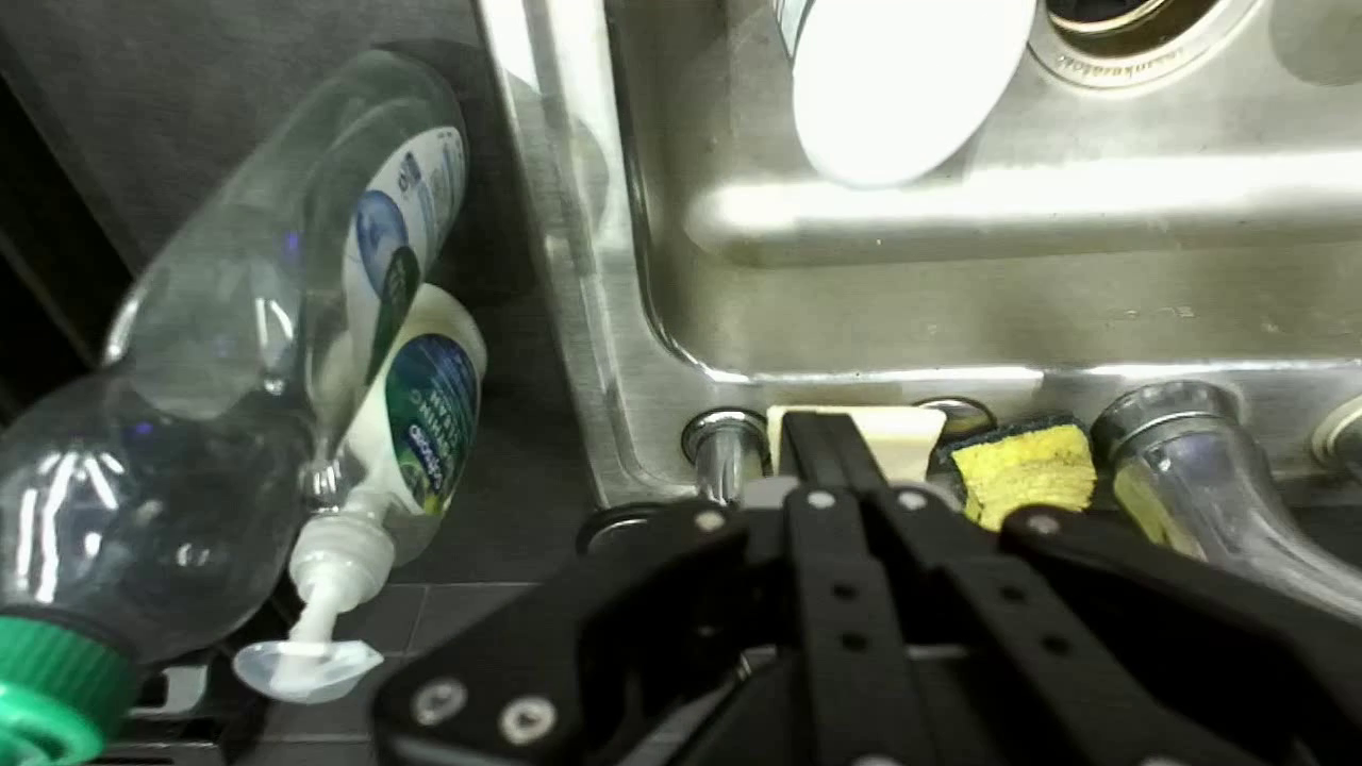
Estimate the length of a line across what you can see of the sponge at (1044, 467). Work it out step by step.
Physical size ≈ 5.6 cm
Edges: (966, 486), (1091, 457)
Size in the image = sqrt((1091 - 966)^2 + (486 - 457)^2) = 128 px
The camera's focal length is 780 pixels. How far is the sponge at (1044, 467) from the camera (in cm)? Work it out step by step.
Distance from the camera = focal length * physical size / size in the image = 780 * 5.6 / 128 = 34.1 cm
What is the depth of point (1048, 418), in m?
0.363
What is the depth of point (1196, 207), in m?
0.415
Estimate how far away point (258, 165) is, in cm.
19.7
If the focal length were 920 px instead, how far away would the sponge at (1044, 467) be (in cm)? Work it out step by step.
Distance from the camera = focal length * physical size / size in the image = 920 * 5.6 / 128 = 40.2 cm
